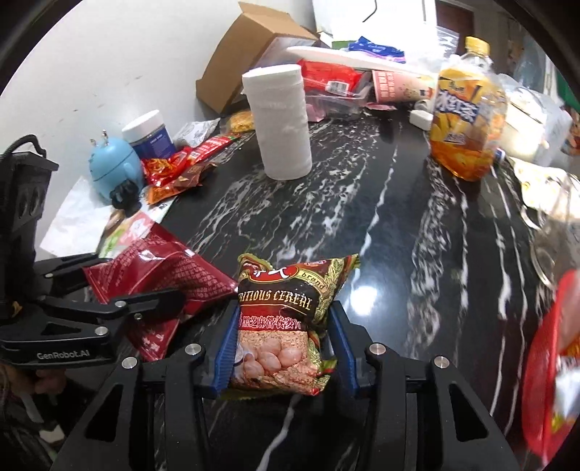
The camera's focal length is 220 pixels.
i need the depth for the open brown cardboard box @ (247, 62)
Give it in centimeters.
30.1 cm
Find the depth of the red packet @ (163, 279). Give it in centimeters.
12.9 cm
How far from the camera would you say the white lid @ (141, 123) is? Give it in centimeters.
26.2 cm
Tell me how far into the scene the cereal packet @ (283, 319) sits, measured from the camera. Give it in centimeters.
10.3 cm
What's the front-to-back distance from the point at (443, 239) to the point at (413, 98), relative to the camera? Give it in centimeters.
17.2 cm
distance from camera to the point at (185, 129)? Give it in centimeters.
35.1 cm
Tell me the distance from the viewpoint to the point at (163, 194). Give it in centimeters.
26.5 cm
